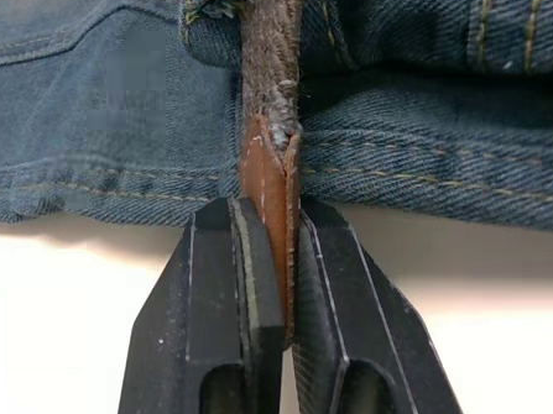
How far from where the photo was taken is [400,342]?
0.204 feet

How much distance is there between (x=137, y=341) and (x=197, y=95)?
7.6 cm

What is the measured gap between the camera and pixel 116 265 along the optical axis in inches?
5.13

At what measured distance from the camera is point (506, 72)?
90mm

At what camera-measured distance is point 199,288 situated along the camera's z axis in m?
0.07

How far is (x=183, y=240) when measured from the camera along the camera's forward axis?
2.88 inches

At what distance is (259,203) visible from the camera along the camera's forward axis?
0.08 meters

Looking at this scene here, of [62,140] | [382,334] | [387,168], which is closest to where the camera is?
[382,334]

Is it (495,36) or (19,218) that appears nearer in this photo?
(495,36)

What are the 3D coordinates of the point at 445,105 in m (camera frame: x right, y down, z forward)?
(0.032, -0.019, 0.093)

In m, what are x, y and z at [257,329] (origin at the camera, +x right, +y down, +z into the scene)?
(-0.002, 0.016, 0.063)

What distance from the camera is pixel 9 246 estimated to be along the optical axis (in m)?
0.15

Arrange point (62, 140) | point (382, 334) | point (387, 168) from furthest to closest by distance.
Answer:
point (62, 140) → point (387, 168) → point (382, 334)

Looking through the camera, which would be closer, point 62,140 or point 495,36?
point 495,36

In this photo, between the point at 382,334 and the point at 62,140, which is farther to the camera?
the point at 62,140

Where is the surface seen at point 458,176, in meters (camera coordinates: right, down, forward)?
(0.032, -0.006, 0.088)

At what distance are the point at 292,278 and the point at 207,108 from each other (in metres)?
0.06

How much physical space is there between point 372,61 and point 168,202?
54 mm

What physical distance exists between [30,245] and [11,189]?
0.02 m

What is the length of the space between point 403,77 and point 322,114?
17 mm

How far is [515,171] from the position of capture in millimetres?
86

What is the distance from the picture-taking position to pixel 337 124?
0.313 ft
